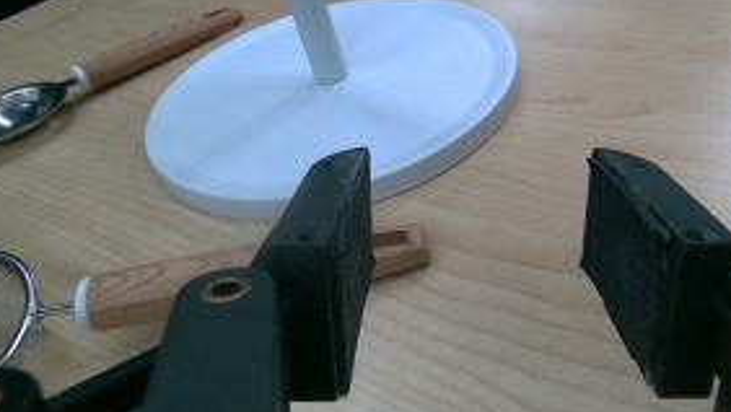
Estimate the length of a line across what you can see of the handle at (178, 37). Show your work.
Physical size ≈ 11.9 cm
Edges: (79, 80), (239, 11)
Size in the image = √((239 - 79)² + (80 - 11)²) = 174 px
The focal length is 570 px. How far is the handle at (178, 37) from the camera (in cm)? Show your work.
Depth = focal length · physical size / size in the image = 570 · 11.9 / 174 = 39.0 cm
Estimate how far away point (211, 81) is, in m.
0.339
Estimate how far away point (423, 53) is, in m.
0.327
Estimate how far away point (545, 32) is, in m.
0.348
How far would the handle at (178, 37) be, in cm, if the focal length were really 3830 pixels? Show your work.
Depth = focal length · physical size / size in the image = 3830 · 11.9 / 174 = 261.9 cm
